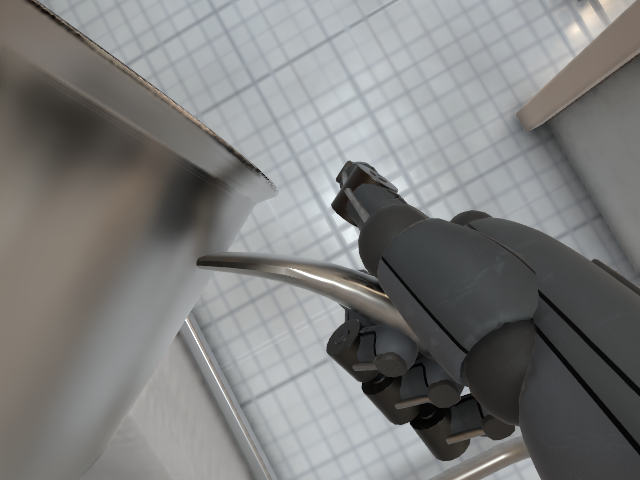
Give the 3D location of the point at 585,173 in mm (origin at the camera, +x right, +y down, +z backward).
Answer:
(327, -82, -570)

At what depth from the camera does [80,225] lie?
0.233ft

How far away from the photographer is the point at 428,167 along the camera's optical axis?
23.95 inches

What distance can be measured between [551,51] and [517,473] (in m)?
0.541

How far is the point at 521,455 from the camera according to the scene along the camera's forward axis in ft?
1.602

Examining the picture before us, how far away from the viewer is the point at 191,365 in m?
0.598

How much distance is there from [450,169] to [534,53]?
0.604ft

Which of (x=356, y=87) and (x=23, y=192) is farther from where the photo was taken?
(x=356, y=87)

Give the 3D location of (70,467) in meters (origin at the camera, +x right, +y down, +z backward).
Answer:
(-0.054, 0.050, -0.101)

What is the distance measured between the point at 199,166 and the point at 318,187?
0.541 meters

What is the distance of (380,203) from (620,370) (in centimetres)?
6.6

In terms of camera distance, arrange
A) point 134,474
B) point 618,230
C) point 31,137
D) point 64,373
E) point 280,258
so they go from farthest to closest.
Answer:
point 618,230 > point 134,474 > point 280,258 > point 64,373 > point 31,137

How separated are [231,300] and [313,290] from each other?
535mm

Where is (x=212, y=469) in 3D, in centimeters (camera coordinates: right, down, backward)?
(-12.0, 25.7, -51.8)

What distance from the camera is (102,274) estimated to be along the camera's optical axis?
0.257ft

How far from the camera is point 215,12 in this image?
0.643m

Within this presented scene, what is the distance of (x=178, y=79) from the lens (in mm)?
645

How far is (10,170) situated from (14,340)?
0.090 ft

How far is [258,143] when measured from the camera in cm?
63.1

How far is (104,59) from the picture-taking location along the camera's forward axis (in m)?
0.060

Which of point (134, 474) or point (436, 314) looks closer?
point (436, 314)

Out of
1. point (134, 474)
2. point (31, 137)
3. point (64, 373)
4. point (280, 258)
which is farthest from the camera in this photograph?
point (134, 474)

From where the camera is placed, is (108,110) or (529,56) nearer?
(108,110)
